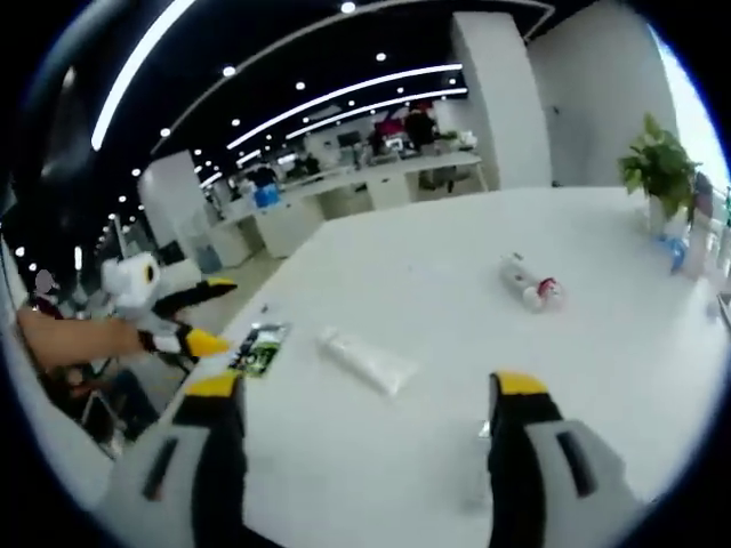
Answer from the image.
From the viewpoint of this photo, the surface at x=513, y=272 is 0.39 m away.
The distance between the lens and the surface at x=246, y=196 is 2.94 m.
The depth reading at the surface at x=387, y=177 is 2.24 m.
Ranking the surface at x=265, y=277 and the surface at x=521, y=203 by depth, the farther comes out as the surface at x=265, y=277.
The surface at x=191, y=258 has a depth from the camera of 3.59 m.
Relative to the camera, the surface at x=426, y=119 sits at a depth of 3.49 m.
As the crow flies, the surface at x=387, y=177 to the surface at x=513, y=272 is 2.06 m.
